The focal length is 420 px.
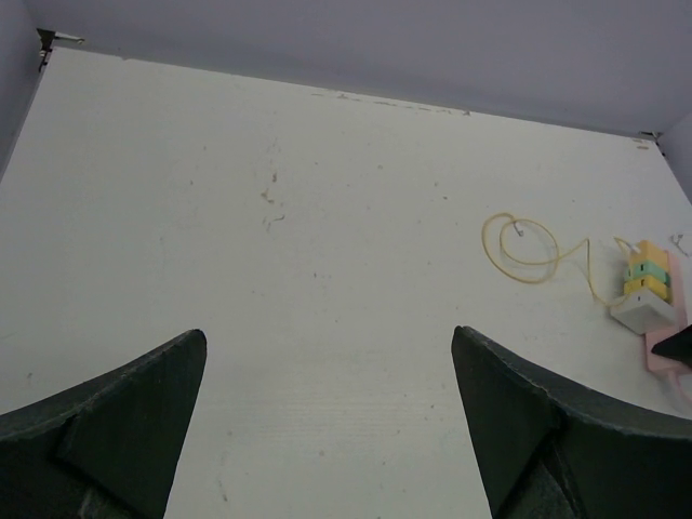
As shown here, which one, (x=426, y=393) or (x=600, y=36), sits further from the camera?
(x=600, y=36)

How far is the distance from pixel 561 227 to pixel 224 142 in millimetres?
532

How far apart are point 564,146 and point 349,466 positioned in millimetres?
685

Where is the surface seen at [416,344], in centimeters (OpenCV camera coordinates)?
(7.7, 9.8, 50.8)

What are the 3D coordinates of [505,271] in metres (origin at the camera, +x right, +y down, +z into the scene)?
(0.216, 0.013, 0.597)

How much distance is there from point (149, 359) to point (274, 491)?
345 millimetres

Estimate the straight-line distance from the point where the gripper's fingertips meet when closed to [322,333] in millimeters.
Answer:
342

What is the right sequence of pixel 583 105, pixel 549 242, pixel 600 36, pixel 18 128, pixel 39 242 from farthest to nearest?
pixel 583 105 > pixel 600 36 > pixel 549 242 > pixel 18 128 > pixel 39 242

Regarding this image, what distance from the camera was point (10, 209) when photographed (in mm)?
463

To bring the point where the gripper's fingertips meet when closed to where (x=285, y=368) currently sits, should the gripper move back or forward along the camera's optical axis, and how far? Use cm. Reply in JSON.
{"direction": "forward", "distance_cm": 30.7}

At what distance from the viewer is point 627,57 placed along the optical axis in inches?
29.05

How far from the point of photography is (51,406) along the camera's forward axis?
8.3 centimetres

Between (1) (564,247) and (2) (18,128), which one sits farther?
(1) (564,247)

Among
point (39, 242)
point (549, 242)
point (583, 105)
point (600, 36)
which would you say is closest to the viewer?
point (39, 242)

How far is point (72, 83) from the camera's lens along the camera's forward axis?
0.568 m

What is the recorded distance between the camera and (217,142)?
0.581 metres

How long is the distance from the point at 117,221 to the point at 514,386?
1.664 ft

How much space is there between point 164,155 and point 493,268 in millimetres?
471

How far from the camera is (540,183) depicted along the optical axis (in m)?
0.710

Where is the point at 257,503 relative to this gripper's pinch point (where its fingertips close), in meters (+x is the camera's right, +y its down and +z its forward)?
(-0.080, 0.198, 0.239)

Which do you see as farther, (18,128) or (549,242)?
(549,242)

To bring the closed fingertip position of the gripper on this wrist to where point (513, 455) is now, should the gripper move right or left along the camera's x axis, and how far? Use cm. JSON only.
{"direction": "right", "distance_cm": 4.5}

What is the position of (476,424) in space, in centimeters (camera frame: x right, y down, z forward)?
(3.6, 4.7, 12.2)

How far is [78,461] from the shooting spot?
77 mm

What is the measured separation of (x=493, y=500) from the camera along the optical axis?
0.109 metres

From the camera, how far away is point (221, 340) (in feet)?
1.484

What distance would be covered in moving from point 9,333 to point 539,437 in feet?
1.614
